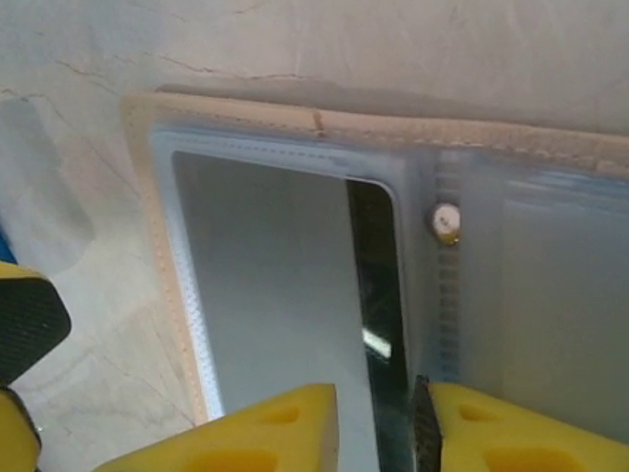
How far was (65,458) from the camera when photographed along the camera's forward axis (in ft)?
0.953

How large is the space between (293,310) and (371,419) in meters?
0.024

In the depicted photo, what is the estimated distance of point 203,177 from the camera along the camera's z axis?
0.376ft

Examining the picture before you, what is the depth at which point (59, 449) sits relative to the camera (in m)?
0.293

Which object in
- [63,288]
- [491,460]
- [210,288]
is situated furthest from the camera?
[63,288]

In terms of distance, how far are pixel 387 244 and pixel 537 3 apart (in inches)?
1.58

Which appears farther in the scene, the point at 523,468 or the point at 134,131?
the point at 134,131

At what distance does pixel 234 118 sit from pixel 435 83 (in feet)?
0.148

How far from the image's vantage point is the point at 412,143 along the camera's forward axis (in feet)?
0.281

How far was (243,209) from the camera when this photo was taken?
110 mm

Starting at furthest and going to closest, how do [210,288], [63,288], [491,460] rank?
[63,288] → [210,288] → [491,460]

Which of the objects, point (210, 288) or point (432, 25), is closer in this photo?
point (432, 25)

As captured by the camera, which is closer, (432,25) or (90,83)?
(432,25)

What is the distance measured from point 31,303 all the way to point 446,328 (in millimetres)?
96

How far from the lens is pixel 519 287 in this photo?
8.1 centimetres

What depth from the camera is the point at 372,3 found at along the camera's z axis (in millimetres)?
82

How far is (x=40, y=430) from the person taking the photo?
30.4 cm

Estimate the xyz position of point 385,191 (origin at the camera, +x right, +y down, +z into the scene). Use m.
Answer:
(0.011, -0.007, 0.084)

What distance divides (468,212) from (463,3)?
1.12 inches

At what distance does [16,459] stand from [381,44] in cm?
8.3

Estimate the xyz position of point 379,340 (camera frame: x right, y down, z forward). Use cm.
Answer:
(1.1, 1.7, 9.7)

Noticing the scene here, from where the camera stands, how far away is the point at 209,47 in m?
0.109

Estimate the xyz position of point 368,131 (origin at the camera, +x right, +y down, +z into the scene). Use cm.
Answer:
(0.9, -1.7, 9.0)
